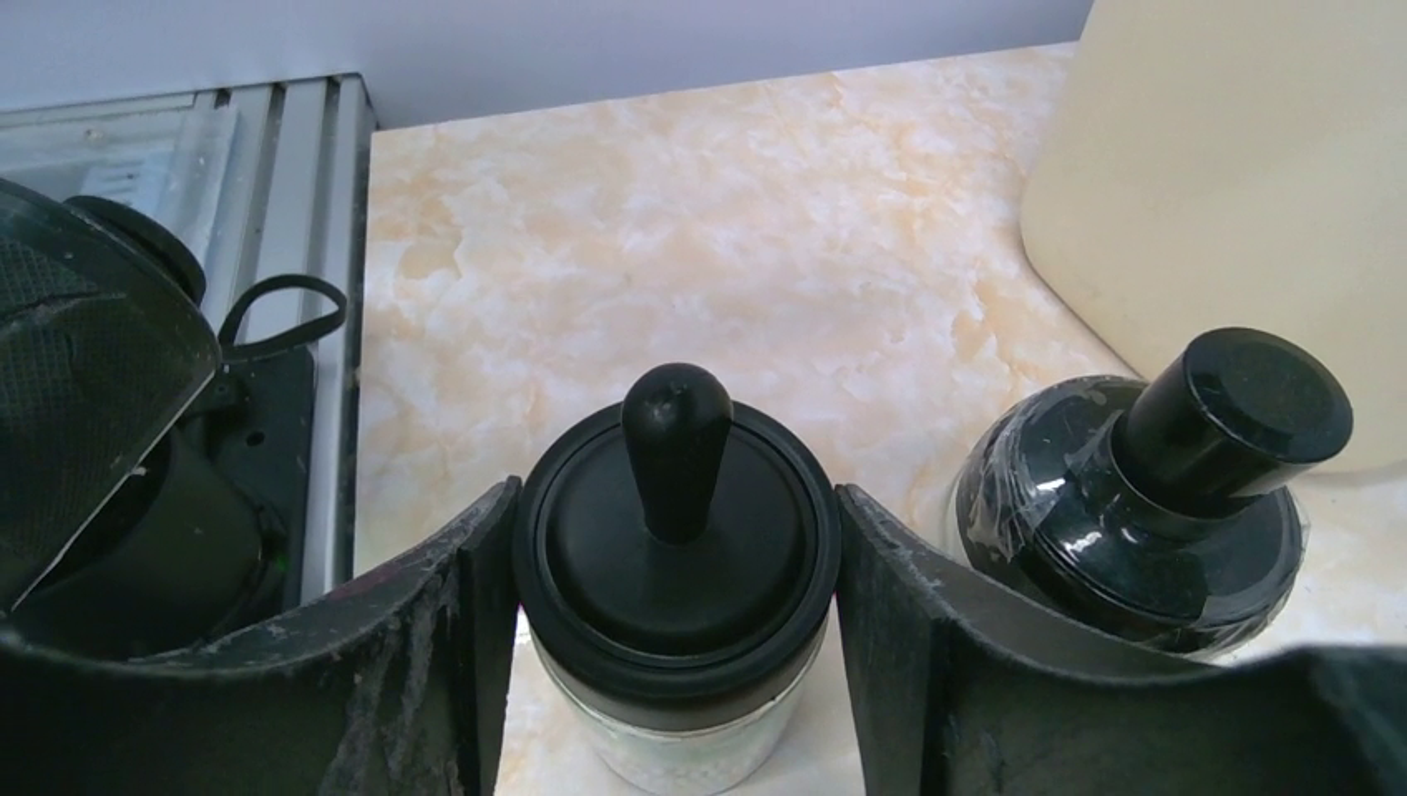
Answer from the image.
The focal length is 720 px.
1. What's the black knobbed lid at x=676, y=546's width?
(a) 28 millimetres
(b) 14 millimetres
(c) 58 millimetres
(c) 58 millimetres
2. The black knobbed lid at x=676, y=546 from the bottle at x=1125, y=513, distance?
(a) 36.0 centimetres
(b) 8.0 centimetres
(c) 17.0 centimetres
(b) 8.0 centimetres
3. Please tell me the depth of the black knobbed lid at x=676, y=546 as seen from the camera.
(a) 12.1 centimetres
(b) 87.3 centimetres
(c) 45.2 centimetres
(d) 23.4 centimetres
(a) 12.1 centimetres
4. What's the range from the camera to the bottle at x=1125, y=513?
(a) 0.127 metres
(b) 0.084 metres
(a) 0.127 metres
